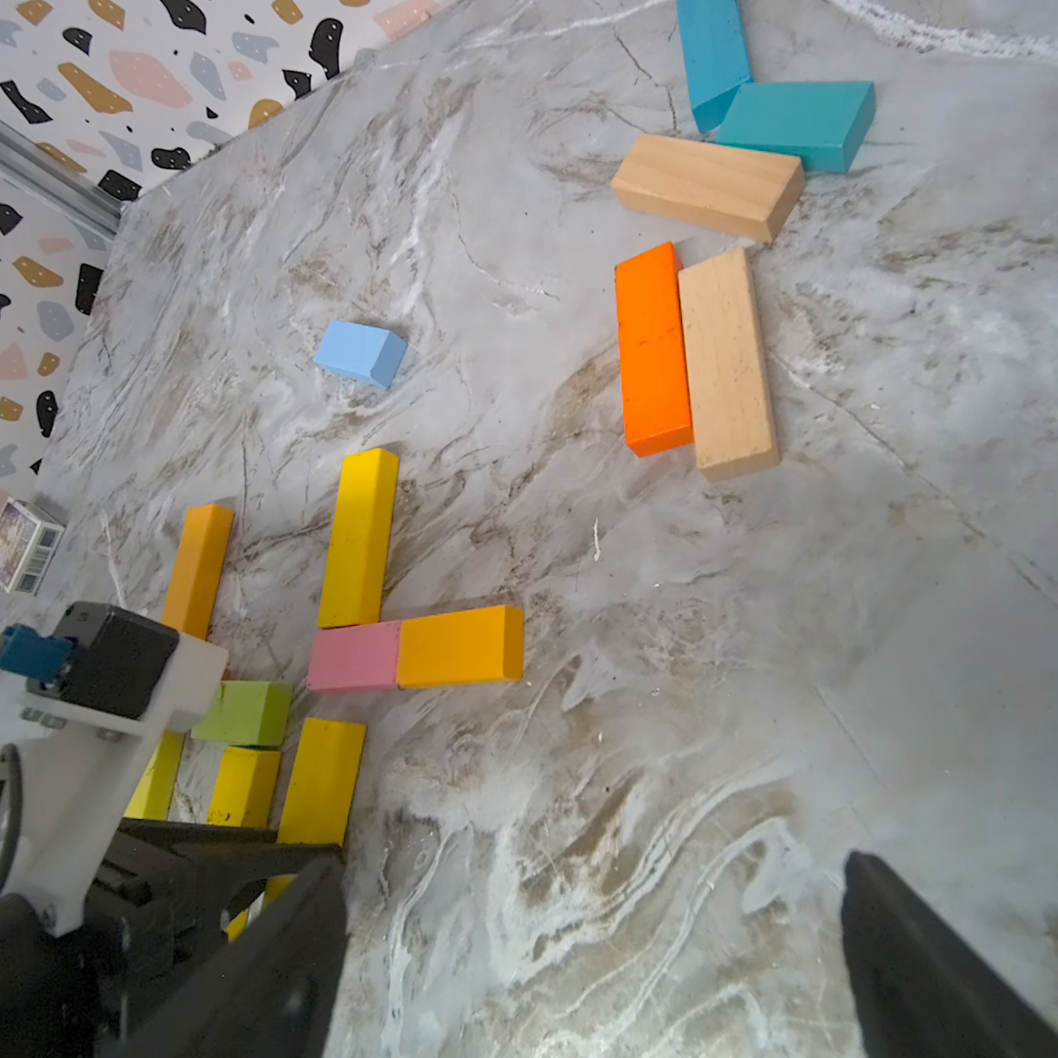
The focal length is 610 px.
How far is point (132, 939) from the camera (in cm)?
18.5
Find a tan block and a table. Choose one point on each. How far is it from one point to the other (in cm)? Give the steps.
Tan block: pixel (729, 363), depth: about 24.2 cm
Table: pixel (1057, 660), depth: about 18.0 cm
Offset in the image plane: about 12.9 cm
Depth offset = 24.2 - 18.0 = 6.2 cm
Straight-line distance = sqrt(offset in the image plane^2 + depth offset^2) = sqrt(12.9^2 + 6.2^2) = 14.3 cm
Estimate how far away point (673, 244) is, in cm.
27.5
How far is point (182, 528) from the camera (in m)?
0.401
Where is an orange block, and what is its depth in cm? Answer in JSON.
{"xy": [650, 351], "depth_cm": 26.3}
